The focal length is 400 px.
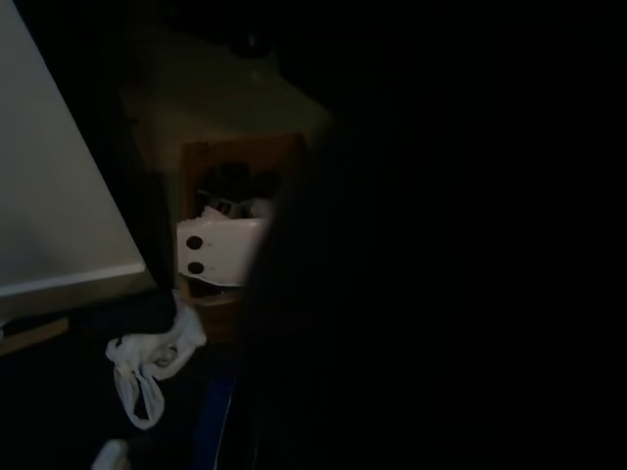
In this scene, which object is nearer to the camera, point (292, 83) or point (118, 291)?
point (118, 291)

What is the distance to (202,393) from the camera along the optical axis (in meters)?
0.703

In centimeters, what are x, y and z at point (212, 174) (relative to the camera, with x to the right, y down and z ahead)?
(-22.5, -13.3, 92.3)

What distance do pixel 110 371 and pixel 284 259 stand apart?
77.5 centimetres

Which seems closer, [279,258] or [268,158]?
[279,258]

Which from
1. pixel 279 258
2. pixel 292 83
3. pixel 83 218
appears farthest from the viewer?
pixel 292 83

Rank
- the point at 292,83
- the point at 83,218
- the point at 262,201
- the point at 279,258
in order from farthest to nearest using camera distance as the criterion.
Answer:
the point at 292,83 → the point at 262,201 → the point at 83,218 → the point at 279,258

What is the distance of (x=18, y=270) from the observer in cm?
70.9

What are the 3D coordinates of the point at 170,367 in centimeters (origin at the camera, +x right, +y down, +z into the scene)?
(-24.7, 24.1, 71.2)

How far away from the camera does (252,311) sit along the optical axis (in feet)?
0.255

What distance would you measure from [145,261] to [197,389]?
25.2 centimetres

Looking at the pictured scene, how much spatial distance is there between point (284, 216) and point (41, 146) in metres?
0.611

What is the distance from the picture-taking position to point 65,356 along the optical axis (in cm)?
73.9

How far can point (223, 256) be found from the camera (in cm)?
70.8

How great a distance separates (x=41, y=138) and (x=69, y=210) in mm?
133

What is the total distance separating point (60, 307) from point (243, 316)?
33.80 inches

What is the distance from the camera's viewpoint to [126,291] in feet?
2.590

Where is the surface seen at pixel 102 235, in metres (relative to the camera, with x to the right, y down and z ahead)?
(-0.360, 0.005, 0.695)

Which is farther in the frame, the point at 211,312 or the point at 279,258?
the point at 211,312

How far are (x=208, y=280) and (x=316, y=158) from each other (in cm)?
58.0

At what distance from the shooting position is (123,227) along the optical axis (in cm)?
69.2

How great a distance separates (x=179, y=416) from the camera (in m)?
0.679

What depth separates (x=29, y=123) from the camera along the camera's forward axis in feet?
1.742
